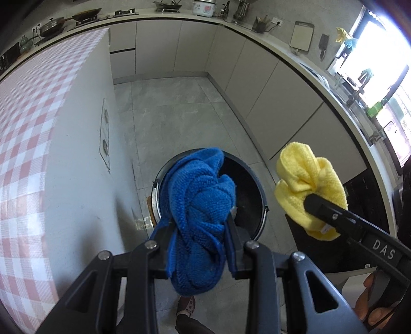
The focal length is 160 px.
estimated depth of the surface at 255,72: 1014 millimeters.
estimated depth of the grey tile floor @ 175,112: 1337 millimeters.
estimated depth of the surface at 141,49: 1122 millimeters.
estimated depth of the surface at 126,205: 408 millimeters.
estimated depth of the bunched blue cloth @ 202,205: 100 millimeters.
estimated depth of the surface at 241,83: 1219 millimeters.
